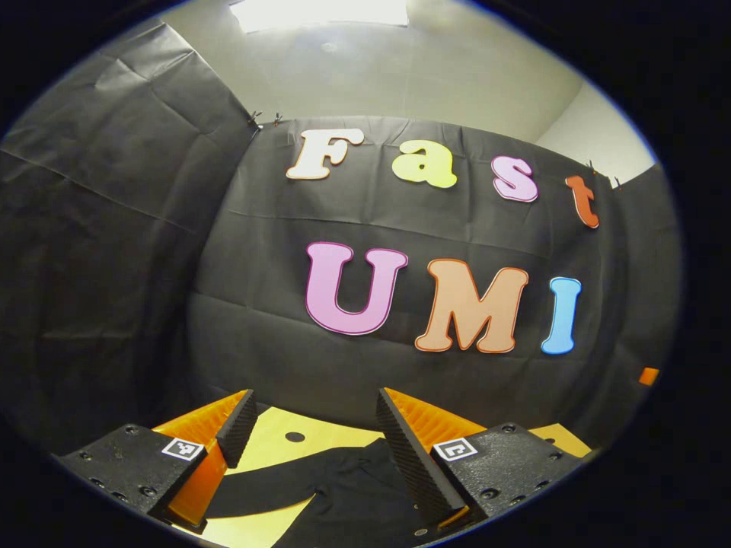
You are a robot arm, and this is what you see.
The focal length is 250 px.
The direct distance between the surface at column 506, row 393 and the surface at column 387, row 327 works out to 48.8 cm.
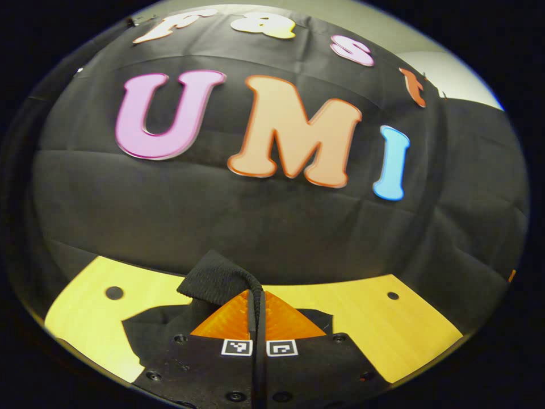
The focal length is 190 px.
The direct distance between the surface at column 272, row 228 and the surface at column 177, row 108 works out to 42.9 cm.
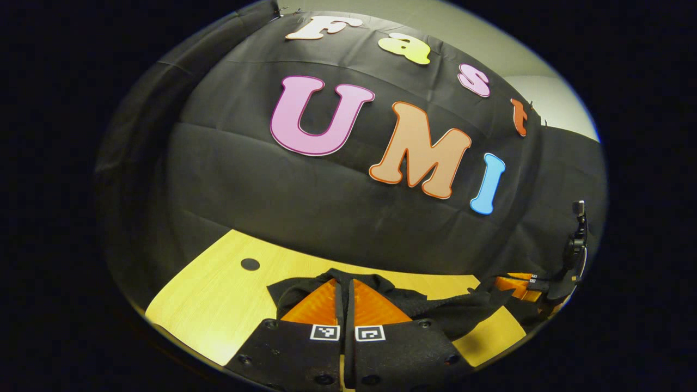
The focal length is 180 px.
The direct distance between the surface at column 435, row 178 and the surface at column 415, row 148 works out to 13.8 cm.
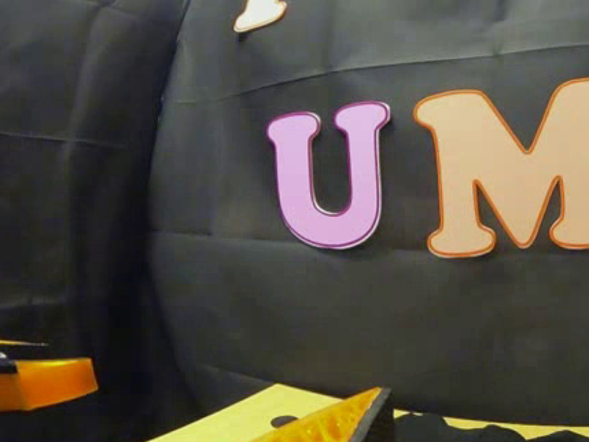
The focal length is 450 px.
The direct distance between the surface at column 477, row 258 and the surface at column 541, row 125 works out to 28.1 cm.
